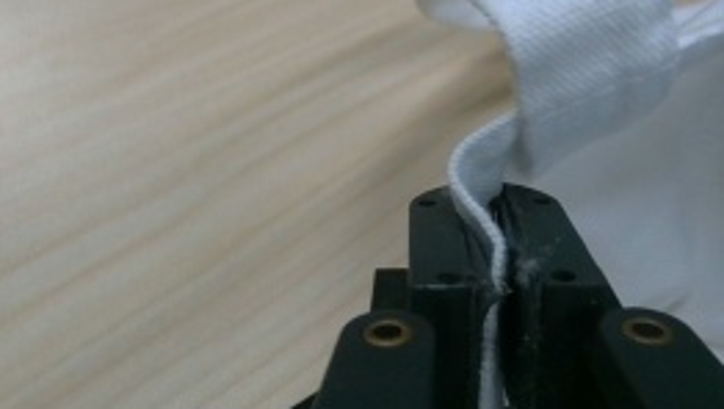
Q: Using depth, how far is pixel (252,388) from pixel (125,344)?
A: Best guess: 3.4 centimetres.
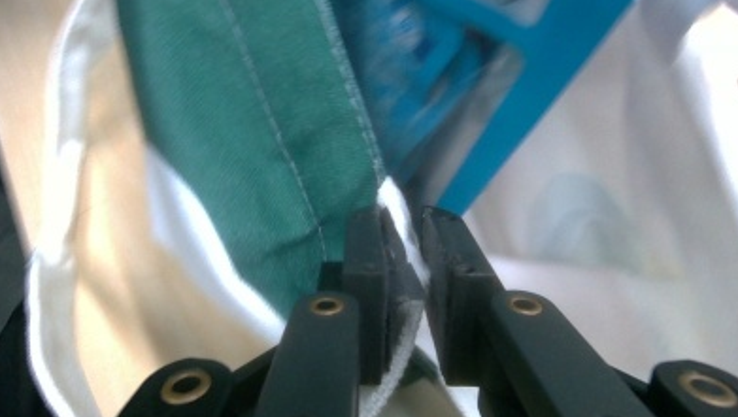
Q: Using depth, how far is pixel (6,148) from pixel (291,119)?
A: Best guess: 18.2 centimetres.
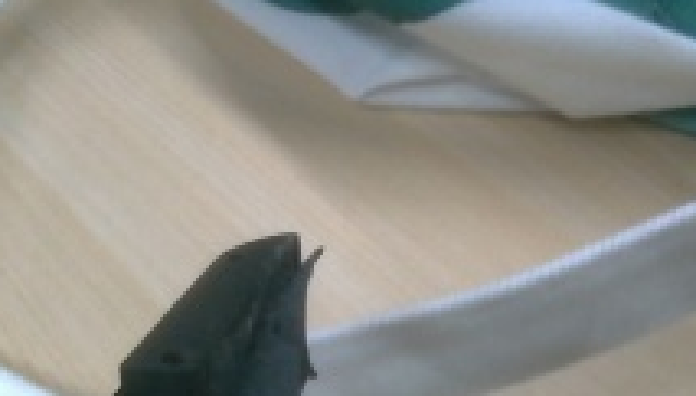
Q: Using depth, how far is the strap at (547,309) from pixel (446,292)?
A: Best guess: 4.8 centimetres.
